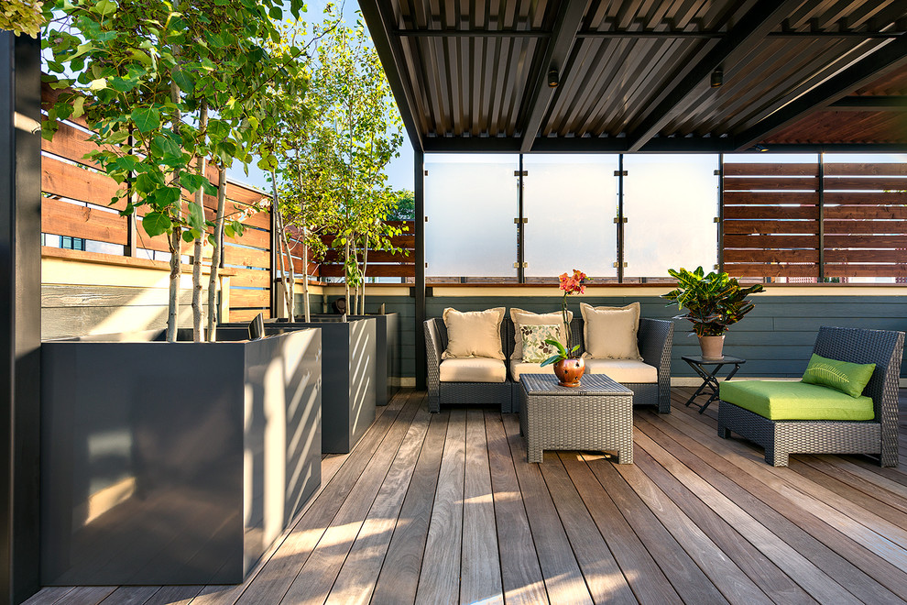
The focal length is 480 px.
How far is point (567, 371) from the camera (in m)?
3.170
